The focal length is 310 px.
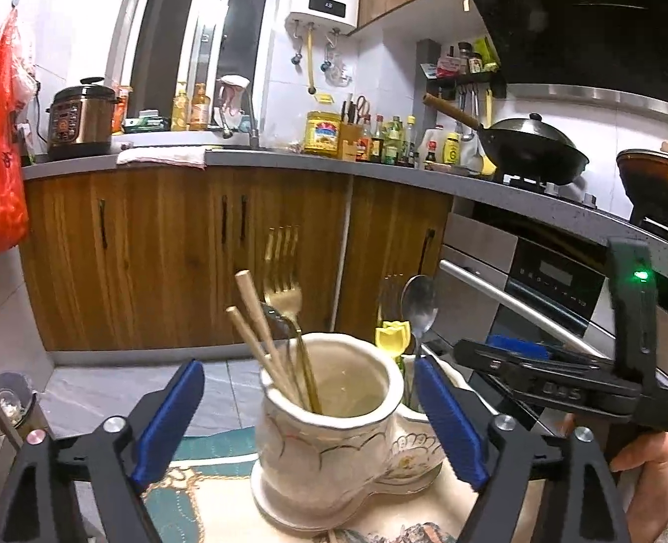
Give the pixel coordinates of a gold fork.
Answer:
(283, 274)

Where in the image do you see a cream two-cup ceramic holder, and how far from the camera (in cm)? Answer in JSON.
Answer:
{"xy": [326, 458], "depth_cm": 14.7}

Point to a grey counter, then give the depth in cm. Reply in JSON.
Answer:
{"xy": [311, 160], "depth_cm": 95.6}

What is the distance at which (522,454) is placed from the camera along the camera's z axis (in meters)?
0.062

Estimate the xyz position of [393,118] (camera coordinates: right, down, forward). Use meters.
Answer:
(0.292, -0.719, 1.300)

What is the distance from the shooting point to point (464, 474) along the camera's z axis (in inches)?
2.79

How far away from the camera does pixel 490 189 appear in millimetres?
514

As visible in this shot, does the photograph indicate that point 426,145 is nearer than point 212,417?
No

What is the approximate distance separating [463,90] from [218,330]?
4.757 feet

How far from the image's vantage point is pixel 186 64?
1.193 meters

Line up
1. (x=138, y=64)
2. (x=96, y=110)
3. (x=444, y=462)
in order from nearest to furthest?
(x=444, y=462)
(x=96, y=110)
(x=138, y=64)

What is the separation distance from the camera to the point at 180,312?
968 millimetres

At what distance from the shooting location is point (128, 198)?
0.763m

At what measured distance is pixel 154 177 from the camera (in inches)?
30.69

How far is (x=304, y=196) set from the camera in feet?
3.329

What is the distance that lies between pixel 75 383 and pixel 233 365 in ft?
2.186

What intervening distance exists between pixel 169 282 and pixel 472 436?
1.026 meters

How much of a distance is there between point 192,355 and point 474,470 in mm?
1178

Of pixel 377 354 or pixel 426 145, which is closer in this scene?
pixel 377 354

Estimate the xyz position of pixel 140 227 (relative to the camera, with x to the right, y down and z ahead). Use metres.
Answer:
(-0.599, -0.145, 0.812)
